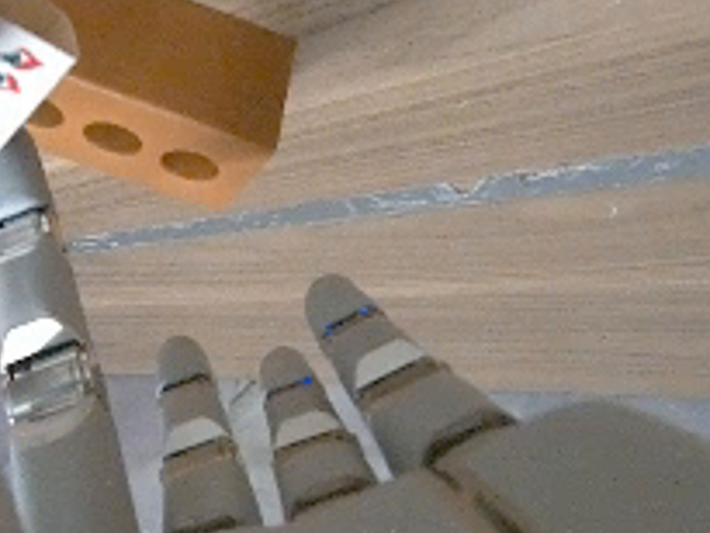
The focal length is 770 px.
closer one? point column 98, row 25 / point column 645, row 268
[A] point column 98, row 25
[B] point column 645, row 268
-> A
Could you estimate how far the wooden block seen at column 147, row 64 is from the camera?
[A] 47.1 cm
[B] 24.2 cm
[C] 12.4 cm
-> B
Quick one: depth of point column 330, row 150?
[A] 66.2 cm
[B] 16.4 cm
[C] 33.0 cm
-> C
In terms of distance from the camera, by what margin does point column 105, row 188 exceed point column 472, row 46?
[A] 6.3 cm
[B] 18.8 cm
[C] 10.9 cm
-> C
